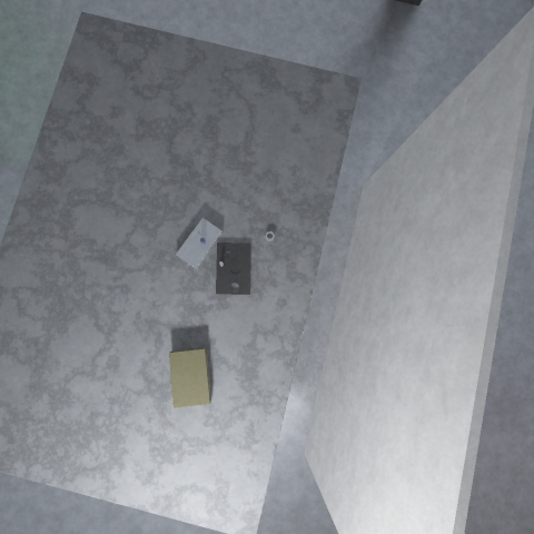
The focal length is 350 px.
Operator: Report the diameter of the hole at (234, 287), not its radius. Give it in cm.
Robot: Approximately 2.8 cm.
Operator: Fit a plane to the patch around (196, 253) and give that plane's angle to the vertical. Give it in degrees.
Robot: Approximately 89°.
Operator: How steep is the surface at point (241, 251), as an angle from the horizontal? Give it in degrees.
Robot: Approximately 0°.
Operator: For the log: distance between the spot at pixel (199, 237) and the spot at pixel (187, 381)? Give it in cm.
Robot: Approximately 39.4 cm.
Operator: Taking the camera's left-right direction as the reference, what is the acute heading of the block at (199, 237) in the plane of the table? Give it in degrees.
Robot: Approximately 55°.
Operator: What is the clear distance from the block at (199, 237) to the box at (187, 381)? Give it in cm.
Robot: Approximately 22.2 cm.
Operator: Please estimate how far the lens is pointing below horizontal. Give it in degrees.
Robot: Approximately 82°.
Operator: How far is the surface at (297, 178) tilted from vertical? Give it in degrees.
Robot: Approximately 90°.
